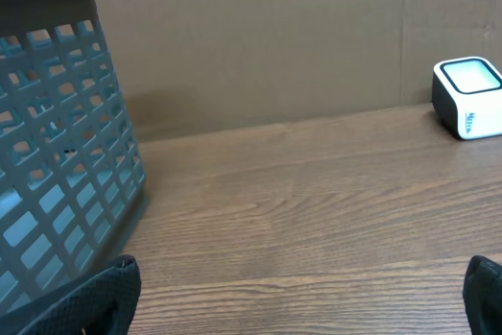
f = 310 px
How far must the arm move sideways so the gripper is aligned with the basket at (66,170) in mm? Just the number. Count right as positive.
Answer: -205
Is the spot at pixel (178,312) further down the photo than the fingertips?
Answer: yes
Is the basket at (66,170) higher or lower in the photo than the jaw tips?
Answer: higher
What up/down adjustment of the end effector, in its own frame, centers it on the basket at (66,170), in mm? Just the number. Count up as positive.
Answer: -55
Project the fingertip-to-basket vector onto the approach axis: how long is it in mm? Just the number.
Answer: 173
